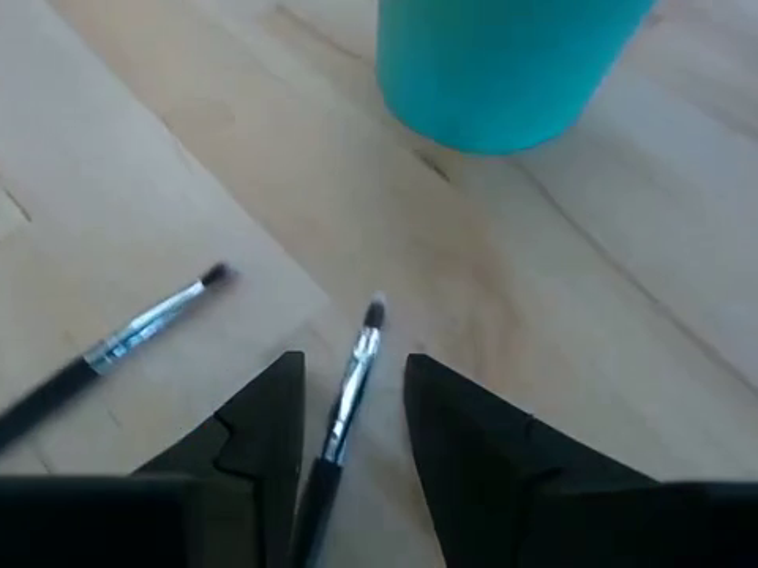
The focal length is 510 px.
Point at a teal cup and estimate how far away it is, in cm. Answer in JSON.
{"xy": [491, 63], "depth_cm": 10.9}
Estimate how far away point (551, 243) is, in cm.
12.3
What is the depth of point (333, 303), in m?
0.121
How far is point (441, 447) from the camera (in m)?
0.085
